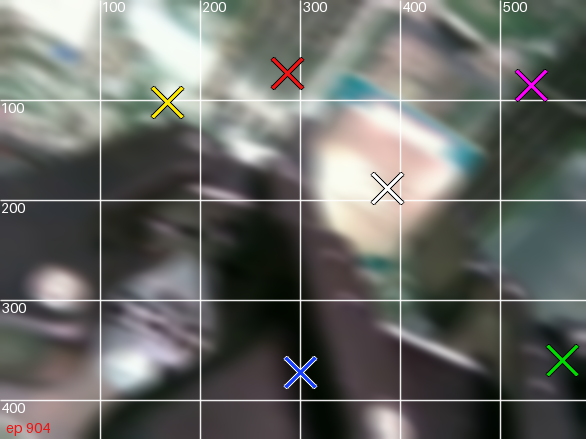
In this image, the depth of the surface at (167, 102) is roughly two hundred sixty-four millimetres.
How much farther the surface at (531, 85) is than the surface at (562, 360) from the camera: one hundred twenty-five millimetres.
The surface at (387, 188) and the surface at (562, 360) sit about sixty-seven millimetres from each other.
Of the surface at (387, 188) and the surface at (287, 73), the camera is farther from the surface at (287, 73).
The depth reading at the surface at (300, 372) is seventy-four millimetres.
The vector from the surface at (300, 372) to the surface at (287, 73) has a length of one hundred ninety-five millimetres.
